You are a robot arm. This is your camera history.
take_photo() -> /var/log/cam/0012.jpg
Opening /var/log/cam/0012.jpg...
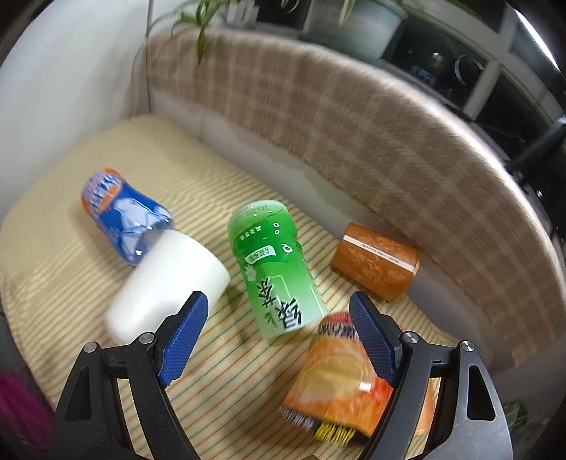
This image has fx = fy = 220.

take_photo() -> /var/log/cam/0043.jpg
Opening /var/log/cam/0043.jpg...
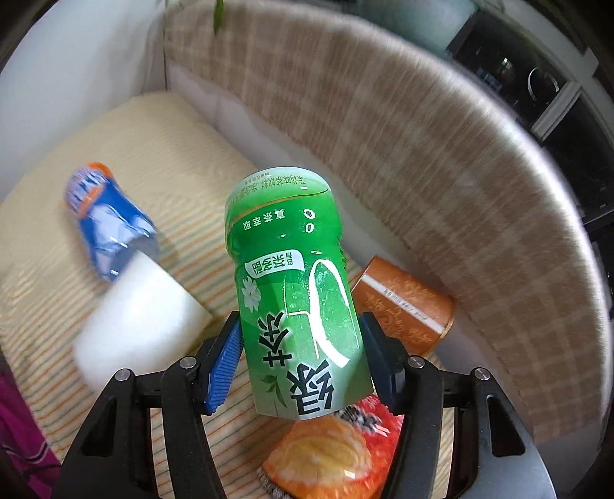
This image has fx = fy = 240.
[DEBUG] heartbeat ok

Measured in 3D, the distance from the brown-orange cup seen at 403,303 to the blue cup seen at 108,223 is 10.2 inches.
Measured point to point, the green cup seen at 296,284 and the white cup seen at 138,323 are 4.4 inches apart.
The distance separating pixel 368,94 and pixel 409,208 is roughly 3.9 inches.
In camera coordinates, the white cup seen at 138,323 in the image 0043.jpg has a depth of 4.8 inches.
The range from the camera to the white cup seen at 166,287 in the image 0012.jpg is 5.0 inches.
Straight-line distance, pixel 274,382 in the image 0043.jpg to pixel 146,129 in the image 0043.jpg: 16.2 inches.
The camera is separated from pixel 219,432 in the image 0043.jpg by 6.1 inches.
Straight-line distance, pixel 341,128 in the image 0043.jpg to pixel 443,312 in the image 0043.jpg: 7.4 inches.
